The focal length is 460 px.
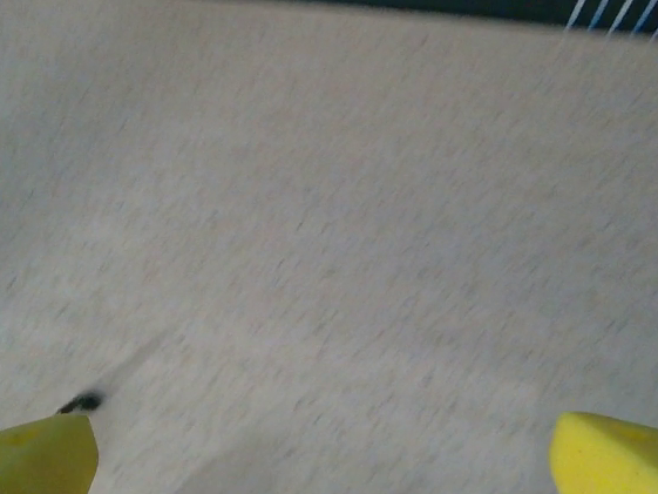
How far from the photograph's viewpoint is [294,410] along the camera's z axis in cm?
30.1

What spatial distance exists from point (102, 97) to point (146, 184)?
0.119m

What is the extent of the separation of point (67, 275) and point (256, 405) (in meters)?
0.188

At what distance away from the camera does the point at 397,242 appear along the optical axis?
35.1cm

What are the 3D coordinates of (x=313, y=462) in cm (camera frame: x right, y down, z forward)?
(-1.0, 13.8, 28.6)

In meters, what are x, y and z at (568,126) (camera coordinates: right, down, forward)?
(0.198, -0.100, 0.389)

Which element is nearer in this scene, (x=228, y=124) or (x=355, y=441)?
(x=355, y=441)

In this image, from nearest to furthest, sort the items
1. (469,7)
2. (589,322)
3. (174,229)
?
(589,322) < (174,229) < (469,7)

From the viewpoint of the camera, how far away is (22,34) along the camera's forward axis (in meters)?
0.487

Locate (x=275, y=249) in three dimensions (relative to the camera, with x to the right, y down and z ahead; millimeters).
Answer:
(-42, 2, 355)

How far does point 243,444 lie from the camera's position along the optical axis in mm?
294

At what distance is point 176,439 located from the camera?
0.975 ft

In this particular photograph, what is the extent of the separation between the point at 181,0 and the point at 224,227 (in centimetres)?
28.8

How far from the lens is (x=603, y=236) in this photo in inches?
13.50

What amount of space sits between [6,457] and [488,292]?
1.010ft

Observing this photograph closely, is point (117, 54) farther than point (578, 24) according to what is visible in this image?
Yes

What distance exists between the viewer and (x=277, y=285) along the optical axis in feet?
1.121

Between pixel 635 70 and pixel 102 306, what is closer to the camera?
pixel 102 306

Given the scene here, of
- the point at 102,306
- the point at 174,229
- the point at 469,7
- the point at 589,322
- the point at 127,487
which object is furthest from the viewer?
the point at 469,7

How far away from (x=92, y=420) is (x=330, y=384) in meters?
0.167

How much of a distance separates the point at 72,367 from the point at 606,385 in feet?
1.206

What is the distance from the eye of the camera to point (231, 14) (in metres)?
0.477

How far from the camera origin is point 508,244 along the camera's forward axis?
0.345 metres
